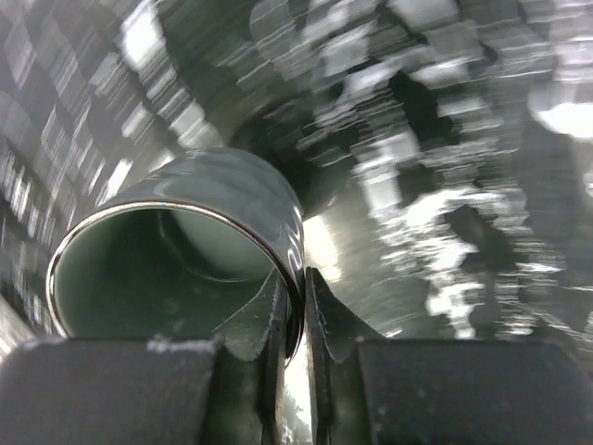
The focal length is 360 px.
(1) What's the camera depth reading for point (63,34), in mm? Tell me briefly.
Solution: Roughly 228 mm from the viewpoint.
(2) Of the two, point (40,209) and point (448,84), which one is farther back? Tell me briefly.
Solution: I think point (40,209).
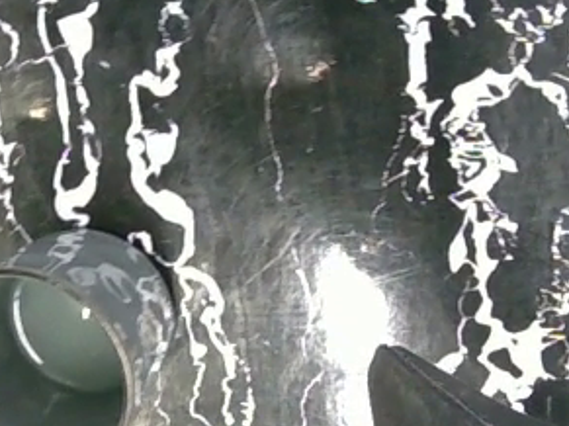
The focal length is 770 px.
(3) What's the camera depth reading for point (274,249), in mm? Tell me briefly.
Solution: Roughly 350 mm from the viewpoint.
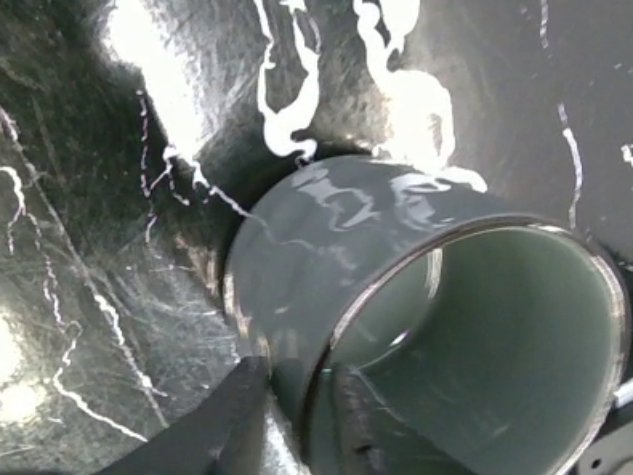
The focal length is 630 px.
(4) What's the camera depth reading for point (481,318), in mm? Tell me briefly.
Solution: Roughly 198 mm from the viewpoint.
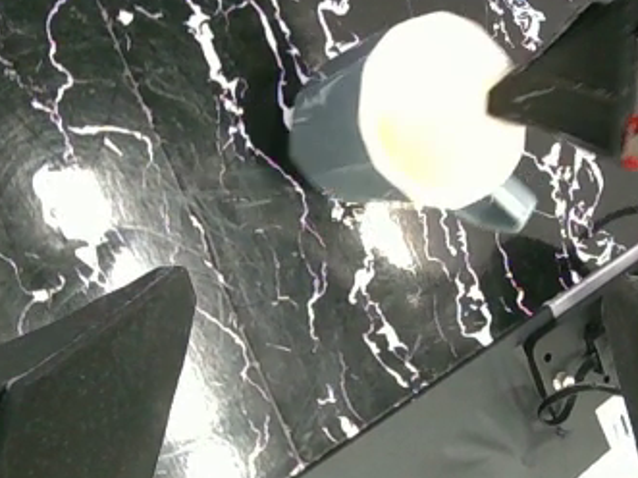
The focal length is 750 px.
(5) What's the camera depth reading for point (151,106), in mm? Tell me briefly.
Solution: Roughly 387 mm from the viewpoint.
